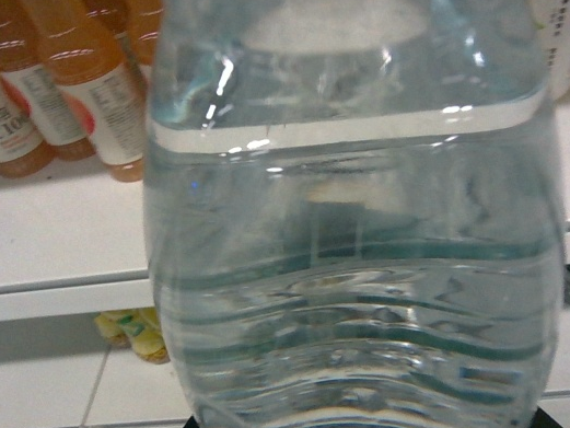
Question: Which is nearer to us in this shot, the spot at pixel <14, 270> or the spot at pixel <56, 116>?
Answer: spot at pixel <14, 270>

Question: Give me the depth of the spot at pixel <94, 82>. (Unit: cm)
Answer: 37.5

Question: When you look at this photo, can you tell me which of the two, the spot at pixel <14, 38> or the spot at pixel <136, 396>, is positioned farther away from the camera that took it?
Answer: spot at pixel <136, 396>

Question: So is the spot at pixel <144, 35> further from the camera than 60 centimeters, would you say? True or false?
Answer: false

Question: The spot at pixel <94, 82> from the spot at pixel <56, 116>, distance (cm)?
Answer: 10.9

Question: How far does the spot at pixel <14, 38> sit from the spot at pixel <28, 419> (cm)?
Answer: 49.2

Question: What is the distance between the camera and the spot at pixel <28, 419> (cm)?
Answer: 59.7

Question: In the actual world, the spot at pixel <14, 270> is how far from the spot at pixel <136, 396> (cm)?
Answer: 29.5

